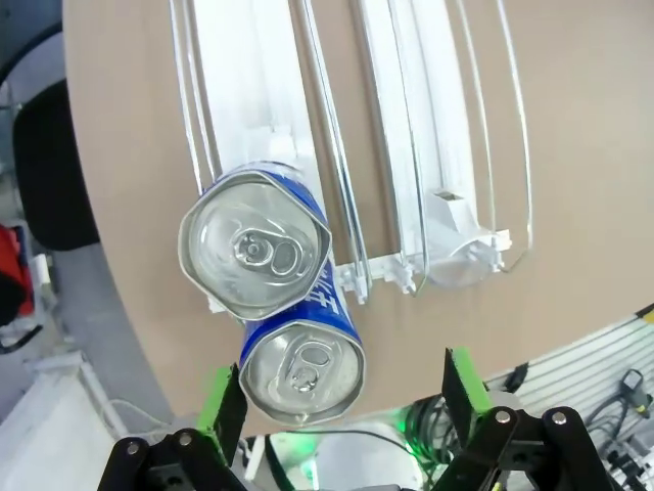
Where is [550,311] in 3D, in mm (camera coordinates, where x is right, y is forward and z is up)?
(216, 325, -47)

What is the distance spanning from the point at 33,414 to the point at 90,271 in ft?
2.10

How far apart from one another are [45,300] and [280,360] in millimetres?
1400

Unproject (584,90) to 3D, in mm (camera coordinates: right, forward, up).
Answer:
(229, 258, 160)

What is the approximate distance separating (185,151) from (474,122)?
21.7cm

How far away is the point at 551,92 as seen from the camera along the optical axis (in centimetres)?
25.6

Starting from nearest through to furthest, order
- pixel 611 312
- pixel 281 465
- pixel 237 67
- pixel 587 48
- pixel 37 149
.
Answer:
pixel 237 67 < pixel 587 48 < pixel 611 312 < pixel 281 465 < pixel 37 149

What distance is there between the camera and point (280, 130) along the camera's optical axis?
237 millimetres

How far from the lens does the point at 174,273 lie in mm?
265

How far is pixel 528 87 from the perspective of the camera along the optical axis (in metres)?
0.25

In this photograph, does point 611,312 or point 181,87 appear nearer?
point 181,87

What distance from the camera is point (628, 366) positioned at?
0.58m

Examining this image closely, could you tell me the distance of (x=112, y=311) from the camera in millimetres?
1205

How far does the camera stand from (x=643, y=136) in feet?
0.92

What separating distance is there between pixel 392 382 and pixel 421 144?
8.12 inches

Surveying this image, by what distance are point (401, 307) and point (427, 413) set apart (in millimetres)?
265

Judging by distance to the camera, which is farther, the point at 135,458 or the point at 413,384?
the point at 413,384

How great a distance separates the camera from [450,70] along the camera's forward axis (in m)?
0.24

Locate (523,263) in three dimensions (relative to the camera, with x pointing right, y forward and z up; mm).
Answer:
(170, 303, 1)

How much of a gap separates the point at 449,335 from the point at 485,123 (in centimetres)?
18.3

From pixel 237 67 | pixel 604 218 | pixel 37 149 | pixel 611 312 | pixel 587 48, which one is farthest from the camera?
pixel 37 149

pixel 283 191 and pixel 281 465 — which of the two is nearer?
pixel 283 191

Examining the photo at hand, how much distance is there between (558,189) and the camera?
0.28 m
